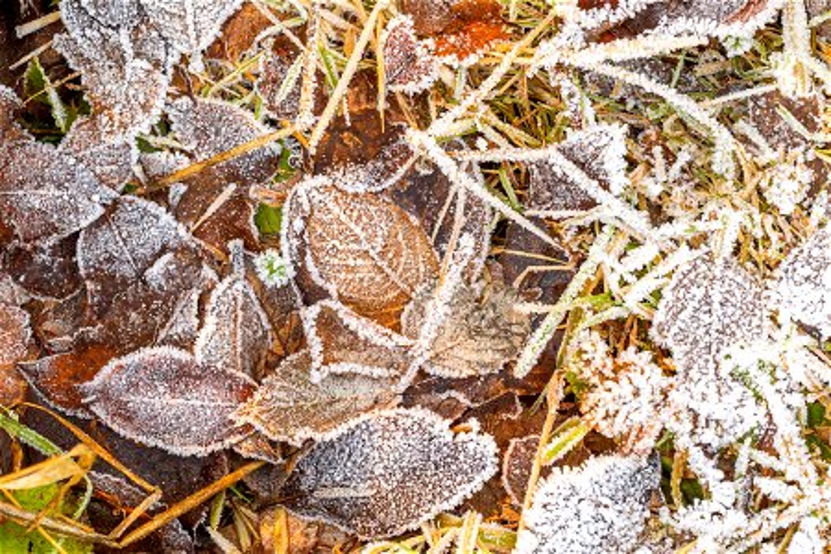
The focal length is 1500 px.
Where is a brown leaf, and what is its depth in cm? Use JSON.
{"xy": [170, 401], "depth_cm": 43.5}
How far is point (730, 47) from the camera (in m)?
0.450
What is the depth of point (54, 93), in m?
0.451
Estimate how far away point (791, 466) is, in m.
0.440
